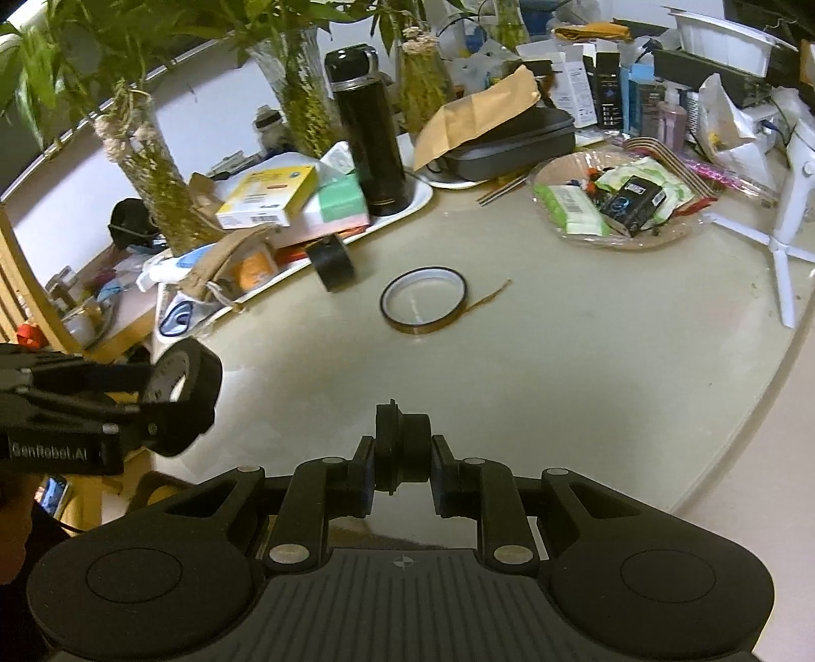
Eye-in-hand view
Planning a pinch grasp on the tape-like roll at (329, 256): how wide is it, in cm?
3.9 cm
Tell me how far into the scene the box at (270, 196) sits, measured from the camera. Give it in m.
0.431 m
